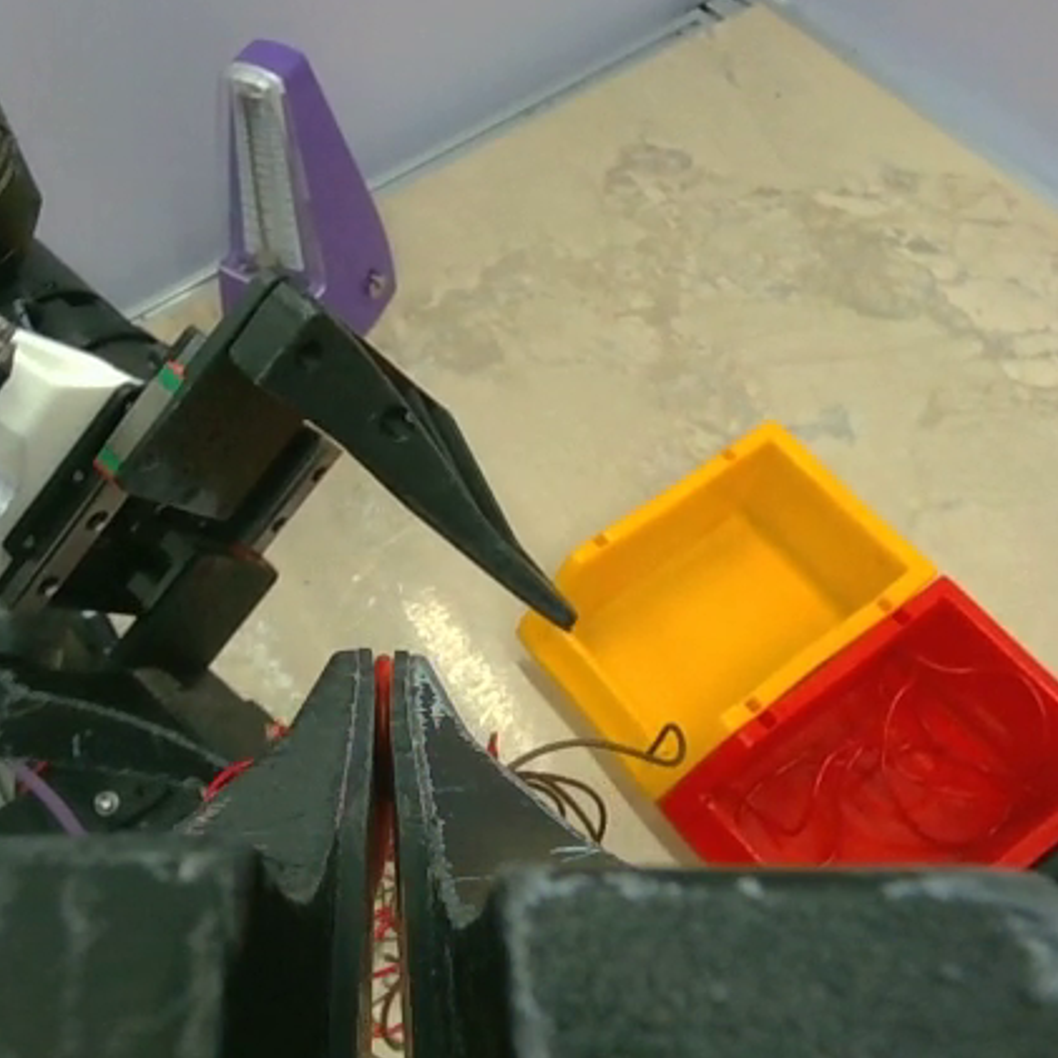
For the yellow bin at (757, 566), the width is 11.8 cm.
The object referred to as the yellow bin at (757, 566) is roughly 18.2 cm long.
